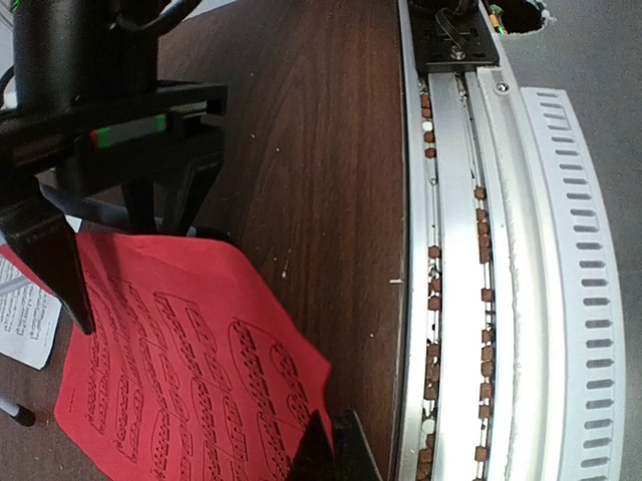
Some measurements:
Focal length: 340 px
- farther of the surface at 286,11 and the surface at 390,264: The surface at 286,11.
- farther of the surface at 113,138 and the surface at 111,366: The surface at 111,366.
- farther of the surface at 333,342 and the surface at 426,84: The surface at 426,84.
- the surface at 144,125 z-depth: 10 centimetres.
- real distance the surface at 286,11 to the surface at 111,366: 41 centimetres.
